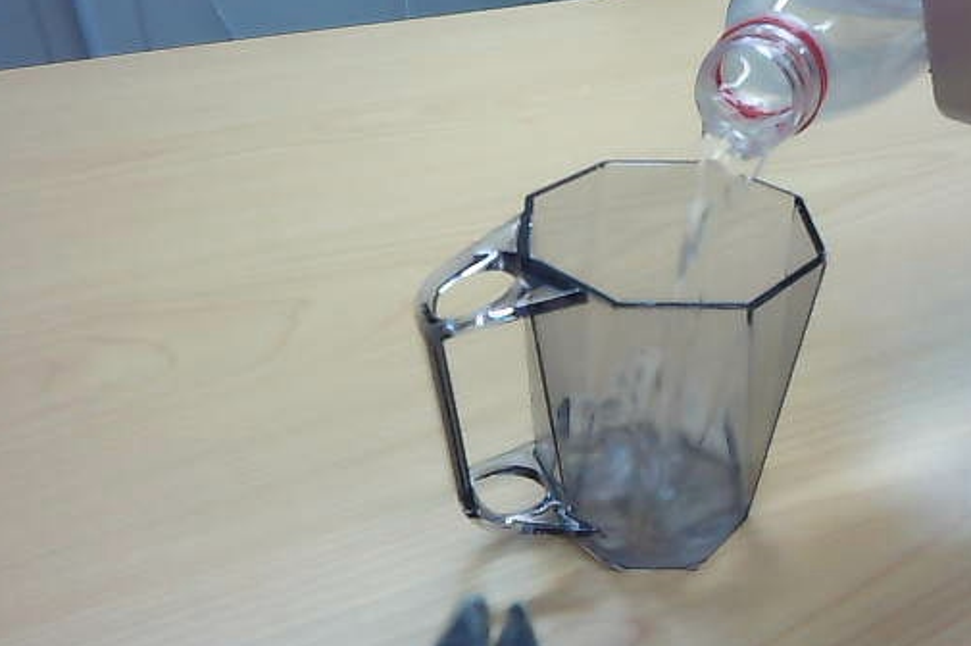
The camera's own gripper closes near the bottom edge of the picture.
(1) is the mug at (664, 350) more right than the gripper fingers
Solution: Yes.
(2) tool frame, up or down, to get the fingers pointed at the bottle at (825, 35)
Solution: Up.
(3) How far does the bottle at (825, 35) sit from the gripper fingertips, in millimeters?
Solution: 185 millimeters.
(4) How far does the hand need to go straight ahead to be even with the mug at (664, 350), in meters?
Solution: 0.111 meters.
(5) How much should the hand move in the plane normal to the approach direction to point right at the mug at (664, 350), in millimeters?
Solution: 28 millimeters right, then 36 millimeters down.
